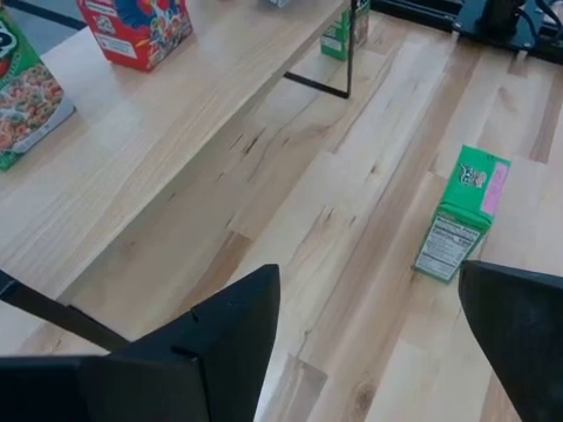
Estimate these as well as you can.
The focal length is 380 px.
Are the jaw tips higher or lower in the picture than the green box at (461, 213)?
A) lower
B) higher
A)
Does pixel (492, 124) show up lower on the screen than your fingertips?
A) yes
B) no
B)
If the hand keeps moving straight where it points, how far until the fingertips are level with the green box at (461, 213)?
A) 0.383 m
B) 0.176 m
B)
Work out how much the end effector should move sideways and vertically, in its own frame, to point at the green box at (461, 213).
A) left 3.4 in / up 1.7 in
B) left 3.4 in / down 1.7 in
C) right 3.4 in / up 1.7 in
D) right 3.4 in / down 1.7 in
D)
